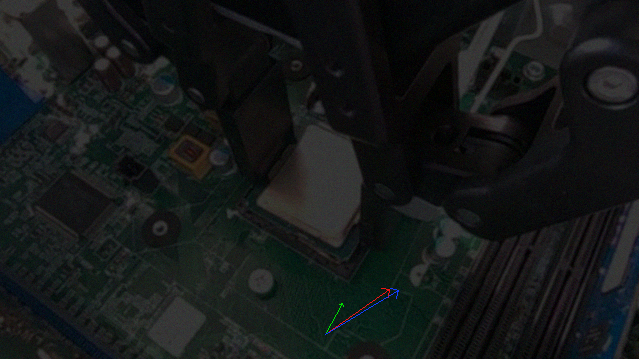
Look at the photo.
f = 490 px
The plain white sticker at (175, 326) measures 1.1 cm across.
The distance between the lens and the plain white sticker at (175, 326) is 13.8 cm.
